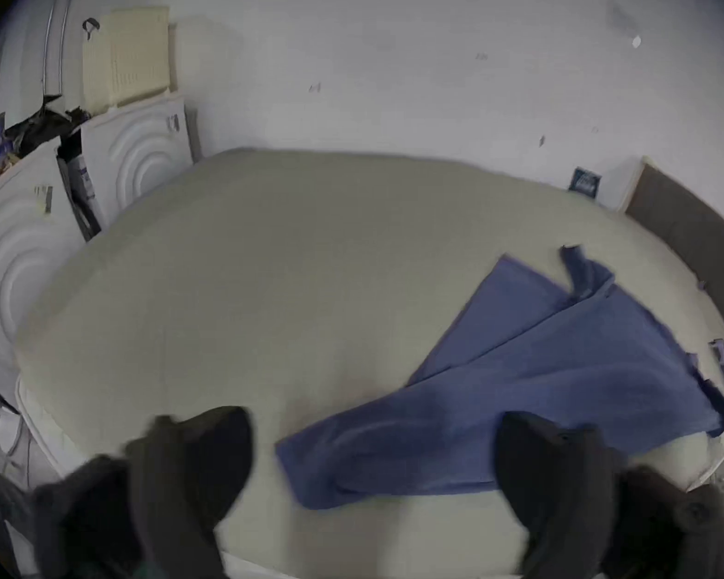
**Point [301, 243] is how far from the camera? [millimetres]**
I'd estimate 427 millimeters.

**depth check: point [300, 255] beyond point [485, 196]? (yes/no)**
No

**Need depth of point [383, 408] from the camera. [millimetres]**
Roughly 229 millimeters.

